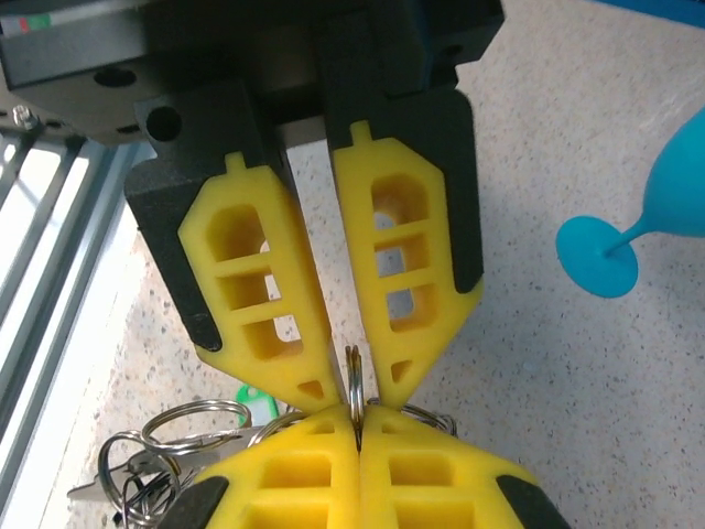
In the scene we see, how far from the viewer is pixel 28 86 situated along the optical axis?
68 millimetres

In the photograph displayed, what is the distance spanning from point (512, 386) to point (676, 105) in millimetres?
391

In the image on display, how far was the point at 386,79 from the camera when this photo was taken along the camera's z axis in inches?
3.00

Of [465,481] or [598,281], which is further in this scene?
[598,281]

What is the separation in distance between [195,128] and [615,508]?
33.1 cm

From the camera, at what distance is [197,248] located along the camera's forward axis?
0.270 ft

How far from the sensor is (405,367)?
0.096 meters

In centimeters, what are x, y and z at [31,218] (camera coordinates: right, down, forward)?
(-20.9, -3.2, 27.6)

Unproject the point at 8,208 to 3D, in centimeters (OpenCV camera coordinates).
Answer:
(-22.4, -3.9, 27.6)

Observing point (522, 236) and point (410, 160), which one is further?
point (522, 236)

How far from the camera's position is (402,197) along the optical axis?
9.2 centimetres

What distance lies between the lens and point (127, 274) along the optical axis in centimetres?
27.5

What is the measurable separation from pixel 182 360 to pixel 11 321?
102 millimetres

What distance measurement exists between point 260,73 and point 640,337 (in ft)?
1.176

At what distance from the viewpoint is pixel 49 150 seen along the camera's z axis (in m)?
0.298

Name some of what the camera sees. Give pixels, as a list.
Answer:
- keyring [355,380]

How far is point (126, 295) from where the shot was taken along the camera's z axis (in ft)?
0.882

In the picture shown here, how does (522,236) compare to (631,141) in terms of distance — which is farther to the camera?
(631,141)
